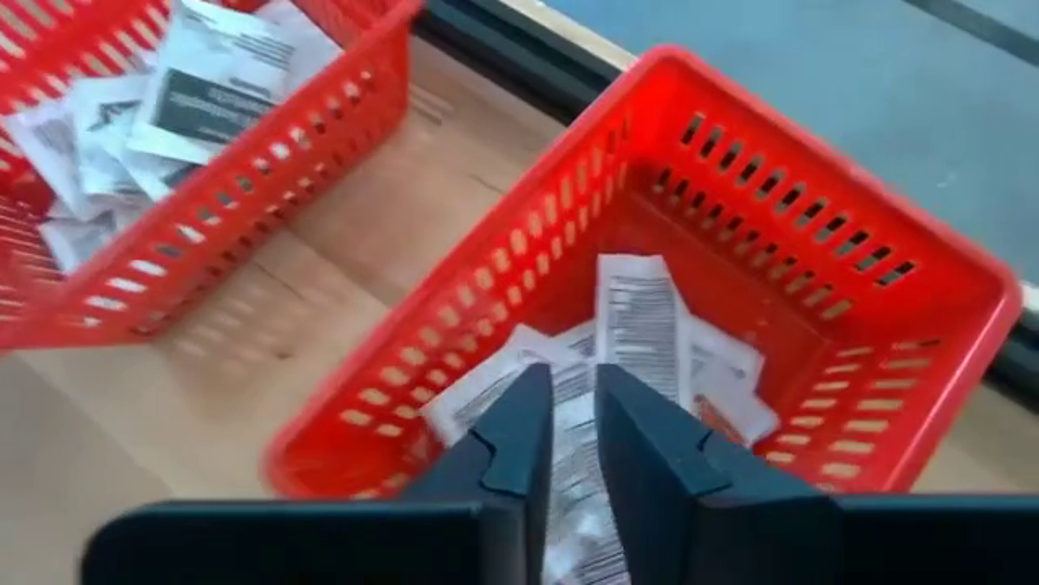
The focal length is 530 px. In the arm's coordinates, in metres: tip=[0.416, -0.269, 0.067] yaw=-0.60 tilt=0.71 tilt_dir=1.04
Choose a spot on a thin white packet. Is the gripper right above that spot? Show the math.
Thin white packet: at (38, 127)
Going straight down, the gripper lands at: (572, 414)
Gap right in the image ≈ -0.184 m
Gap up in the image ≈ 0.093 m
Image right, in the arm's axes = (cos(yaw), sin(yaw)) = (cos(-0.60), sin(-0.60)) = (0.825, -0.565)
Image up, in the arm's axes = (-sin(yaw), cos(yaw)) = (0.565, 0.825)
Move = gap right × image right + gap up × image up = -0.184 × (0.825, -0.565) + 0.093 × (0.565, 0.825) = (-0.099, 0.181) m
Target = tip + move = (0.416, -0.269) + (-0.099, 0.181) = (0.317, -0.088) m
Distance to move = √((-0.099)² + 0.181²) = 0.206 m
Lined up (within 0.02 m)? 0.206 ≥ 0.02, so no
